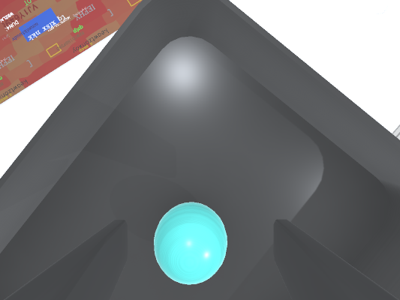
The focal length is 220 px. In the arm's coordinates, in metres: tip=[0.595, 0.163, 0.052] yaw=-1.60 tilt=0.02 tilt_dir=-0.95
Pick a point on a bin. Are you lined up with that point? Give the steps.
Bin: at (216, 148)
Going straight down, the gripper lands at: (200, 222)
Gap right in the picture ≈ 0.011 m
Gap up in the picture ≈ 0.033 m
Picture right, in the arm's axes = (cos(yaw), sin(yaw)) = (cos(-1.60), sin(-1.60)) = (-0.029, -1.000)
Picture up, in the arm's axes = (-sin(yaw), cos(yaw)) = (1.000, -0.029)
Move = gap right × picture right + gap up × picture up = 0.011 × (-0.029, -1.000) + 0.033 × (1.000, -0.029) = (0.033, -0.012) m
New position = tip + move = (0.595, 0.163) + (0.033, -0.012) = (0.628, 0.151) m
Distance to move = √(0.033² + (-0.012)²) = 0.035 m
Lined up (within 0.02 m)? 0.035 ≥ 0.02, so no
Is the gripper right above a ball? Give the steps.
Ball: at (190, 243)
Going straight down, the gripper lands at: (200, 222)
Gap right in the picture ≈ -0.005 m
Gap up in the picture ≈ -0.007 m
Picture right, in the arm's axes = (cos(yaw), sin(yaw)) = (cos(-1.60), sin(-1.60)) = (-0.029, -1.000)
Picture up, in the arm's axes = (-sin(yaw), cos(yaw)) = (1.000, -0.029)
Move = gap right × picture right + gap up × picture up = -0.005 × (-0.029, -1.000) + (-0.007) × (1.000, -0.029) = (-0.007, 0.005) m
New position = tip + move = (0.595, 0.163) + (-0.007, 0.005) = (0.588, 0.168) m
Distance to move = √((-0.007)² + 0.005²) = 0.009 m
Lined up (within 0.02 m)? 0.009 < 0.02, so yes
